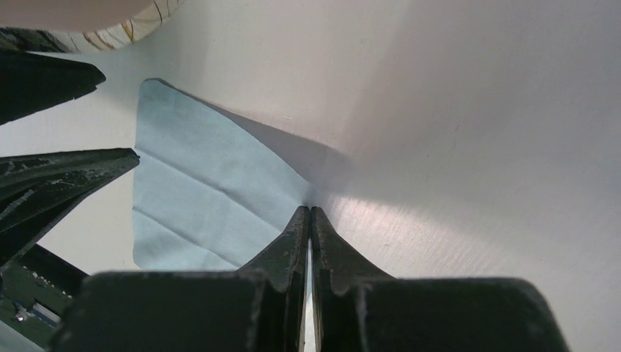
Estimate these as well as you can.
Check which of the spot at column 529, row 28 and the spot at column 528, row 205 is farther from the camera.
spot at column 528, row 205
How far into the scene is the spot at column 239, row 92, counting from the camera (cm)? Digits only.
15.9
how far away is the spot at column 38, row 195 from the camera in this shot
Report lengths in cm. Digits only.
12.9
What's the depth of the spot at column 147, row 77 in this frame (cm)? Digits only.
17.5
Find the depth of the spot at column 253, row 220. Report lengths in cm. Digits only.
18.6
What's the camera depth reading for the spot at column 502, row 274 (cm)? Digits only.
14.8
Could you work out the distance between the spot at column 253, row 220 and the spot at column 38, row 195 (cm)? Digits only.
9.9
